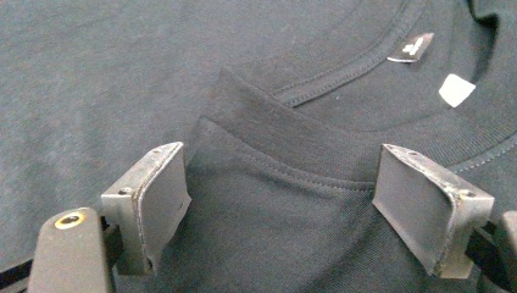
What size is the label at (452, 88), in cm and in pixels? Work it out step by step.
Real size ≈ 1.2 cm
Opposite edges: (444, 84), (466, 97)
Size in pixels = √((466 − 444)² + (97 − 84)²) = 26 px
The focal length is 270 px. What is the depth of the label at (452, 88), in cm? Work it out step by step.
Depth = focal length × real size / size in pixels = 270 × 1.2 / 26 = 12.5 cm
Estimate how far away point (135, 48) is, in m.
0.142
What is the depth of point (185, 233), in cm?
9.3
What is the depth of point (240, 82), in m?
0.129
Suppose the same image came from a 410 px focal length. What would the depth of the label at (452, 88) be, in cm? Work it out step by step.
Depth = focal length × real size / size in pixels = 410 × 1.2 / 26 = 18.9 cm
